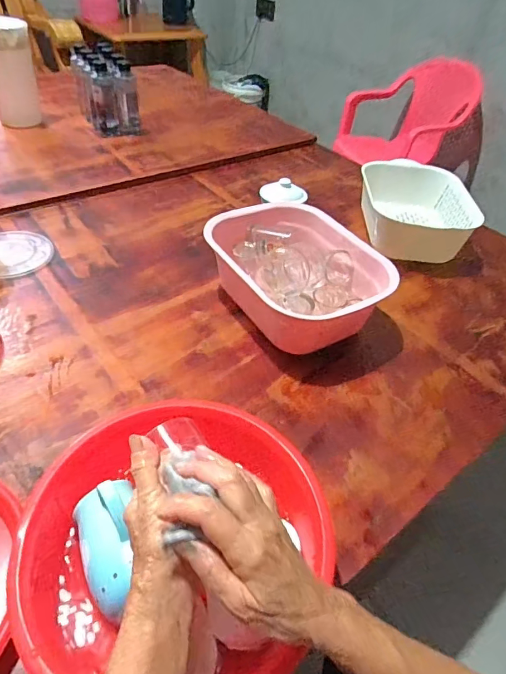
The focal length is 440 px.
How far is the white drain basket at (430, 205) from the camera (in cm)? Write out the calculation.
Edge pixels: (362, 213), (482, 213)
True size ≈ 25.6 cm
Size in pixels = 482 − 362 = 120 px
Depth = focal length × true size ÷ size in pixels = 440 × 25.6 ÷ 120 = 93.9 cm
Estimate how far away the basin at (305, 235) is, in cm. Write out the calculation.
Edge pixels: (230, 210), (355, 334)
True size ≈ 29.0 cm
Size in pixels = √((355 − 230)² + (334 − 210)²) = 176 px
Depth = focal length × true size ÷ size in pixels = 440 × 29.0 ÷ 176 = 72.5 cm
